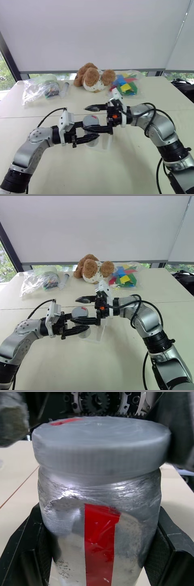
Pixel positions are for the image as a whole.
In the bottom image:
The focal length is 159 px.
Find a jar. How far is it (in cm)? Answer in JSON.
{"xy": [100, 525], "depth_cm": 5.6}
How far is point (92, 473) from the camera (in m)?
0.05
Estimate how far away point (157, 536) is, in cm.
6.3
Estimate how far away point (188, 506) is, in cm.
25.7
